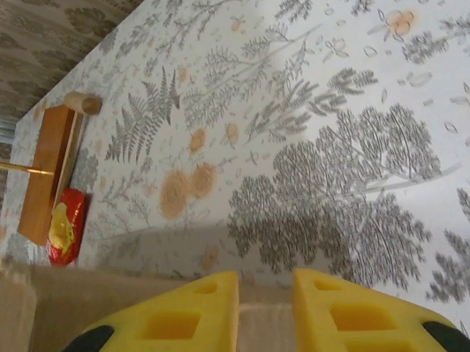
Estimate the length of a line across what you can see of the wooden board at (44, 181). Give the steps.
Real span ≈ 20.9 cm
Edge pixels: (31, 240), (61, 106)
Span in the image = sqrt((61 - 31)^2 + (240 - 106)^2) = 137 px
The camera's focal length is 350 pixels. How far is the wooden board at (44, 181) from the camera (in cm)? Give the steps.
Distance from the camera = focal length * real span / span in the image = 350 * 20.9 / 137 = 53.4 cm
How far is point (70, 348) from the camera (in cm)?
5.9
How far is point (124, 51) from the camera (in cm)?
45.9
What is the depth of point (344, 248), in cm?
19.9
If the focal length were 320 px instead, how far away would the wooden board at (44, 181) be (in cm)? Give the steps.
Distance from the camera = focal length * real span / span in the image = 320 * 20.9 / 137 = 48.8 cm
